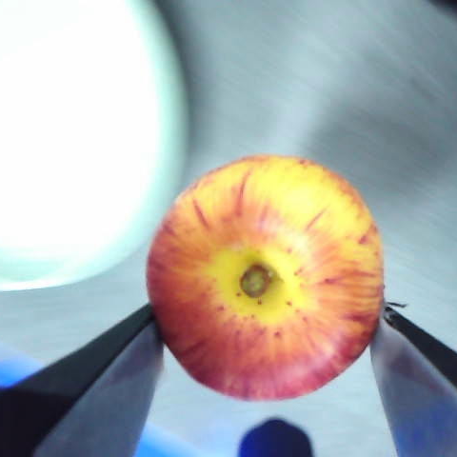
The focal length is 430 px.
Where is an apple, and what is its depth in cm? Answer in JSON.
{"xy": [267, 285], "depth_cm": 11.0}
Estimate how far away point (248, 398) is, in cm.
11.0
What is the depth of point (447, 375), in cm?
9.4
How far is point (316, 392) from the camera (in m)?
0.25
